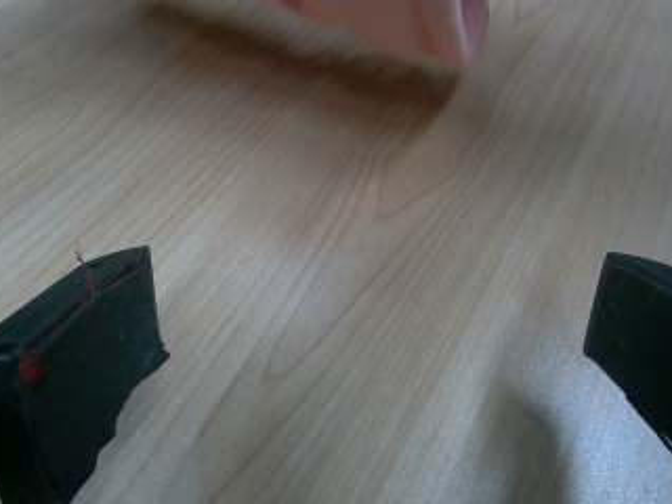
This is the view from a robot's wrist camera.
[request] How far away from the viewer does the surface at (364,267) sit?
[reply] 5.2 inches.
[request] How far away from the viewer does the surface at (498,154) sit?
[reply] 6.1 inches.
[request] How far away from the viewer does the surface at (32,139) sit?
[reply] 6.8 inches.
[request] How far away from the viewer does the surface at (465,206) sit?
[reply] 5.6 inches.
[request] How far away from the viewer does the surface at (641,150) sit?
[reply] 6.0 inches.
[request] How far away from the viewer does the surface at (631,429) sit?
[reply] 4.0 inches.
